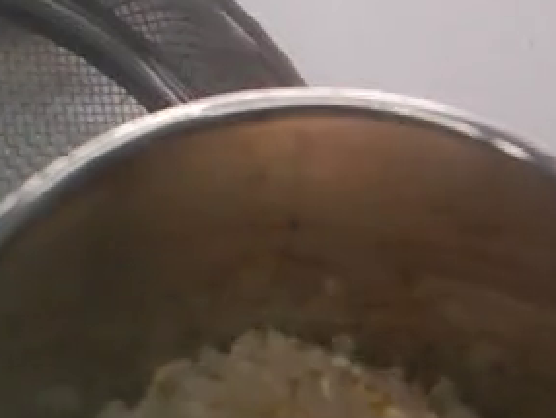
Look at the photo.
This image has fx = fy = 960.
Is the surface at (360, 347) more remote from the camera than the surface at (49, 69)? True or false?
false
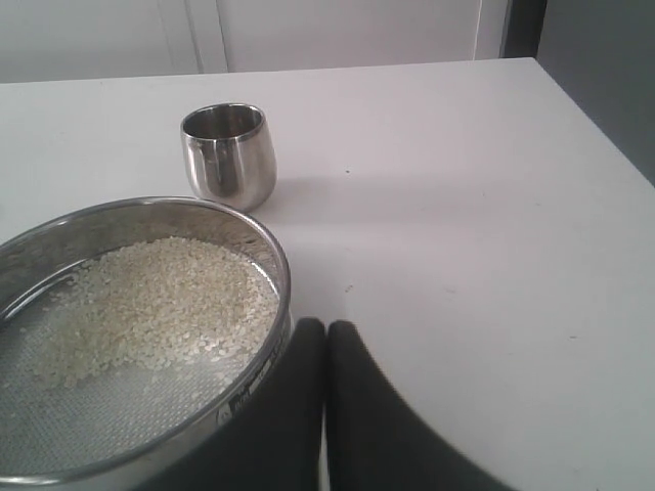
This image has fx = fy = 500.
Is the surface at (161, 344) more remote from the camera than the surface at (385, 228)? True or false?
false
